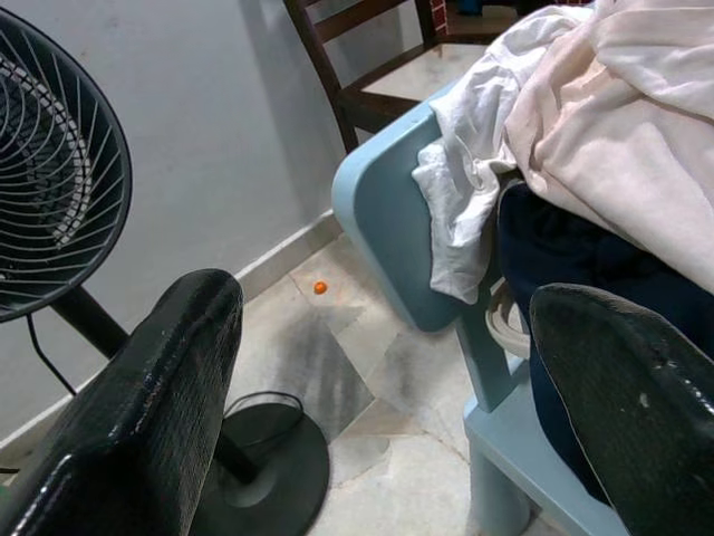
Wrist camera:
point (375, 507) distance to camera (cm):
80.4
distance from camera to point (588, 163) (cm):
22.4
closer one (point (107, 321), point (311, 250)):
point (107, 321)
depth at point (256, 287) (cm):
124.0
